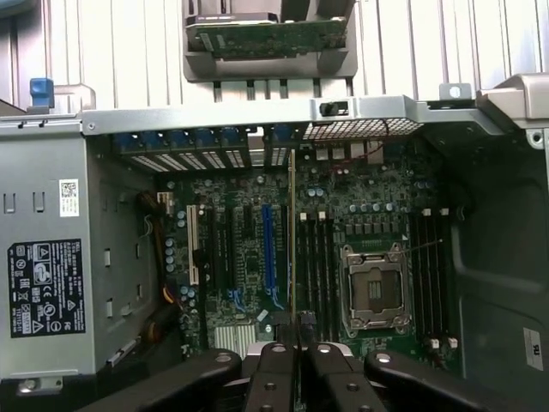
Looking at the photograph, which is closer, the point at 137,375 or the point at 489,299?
the point at 137,375

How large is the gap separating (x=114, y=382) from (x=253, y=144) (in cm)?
20.5

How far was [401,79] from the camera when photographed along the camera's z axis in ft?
1.341

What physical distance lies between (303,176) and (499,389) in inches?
11.16

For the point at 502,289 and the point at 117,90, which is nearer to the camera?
the point at 502,289

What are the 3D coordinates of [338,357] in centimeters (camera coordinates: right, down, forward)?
(2.0, 4.5, 10.2)

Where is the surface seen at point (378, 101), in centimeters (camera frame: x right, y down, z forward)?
(7.3, -7.6, 23.5)

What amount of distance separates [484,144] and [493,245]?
10.0cm

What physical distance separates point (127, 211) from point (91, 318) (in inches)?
4.01

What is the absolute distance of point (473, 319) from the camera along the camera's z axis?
35.4 centimetres

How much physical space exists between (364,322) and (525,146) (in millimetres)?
229

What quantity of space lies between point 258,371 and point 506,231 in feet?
0.976

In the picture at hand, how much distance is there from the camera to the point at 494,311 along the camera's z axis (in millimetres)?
320

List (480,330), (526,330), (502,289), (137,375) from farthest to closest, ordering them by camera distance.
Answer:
(480,330) > (502,289) > (526,330) > (137,375)

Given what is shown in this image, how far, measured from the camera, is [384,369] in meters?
0.091

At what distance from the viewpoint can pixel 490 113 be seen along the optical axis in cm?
24.9

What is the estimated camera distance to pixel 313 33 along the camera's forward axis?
34.0cm

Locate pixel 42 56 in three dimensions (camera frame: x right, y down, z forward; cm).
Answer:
(-27.6, -18.4, 39.9)

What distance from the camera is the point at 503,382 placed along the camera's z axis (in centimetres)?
31.1

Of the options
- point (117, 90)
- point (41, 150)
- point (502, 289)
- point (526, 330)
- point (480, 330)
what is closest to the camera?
point (41, 150)

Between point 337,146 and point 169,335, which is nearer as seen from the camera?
point 169,335

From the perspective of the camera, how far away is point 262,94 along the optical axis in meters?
0.405

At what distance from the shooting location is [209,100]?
0.402m
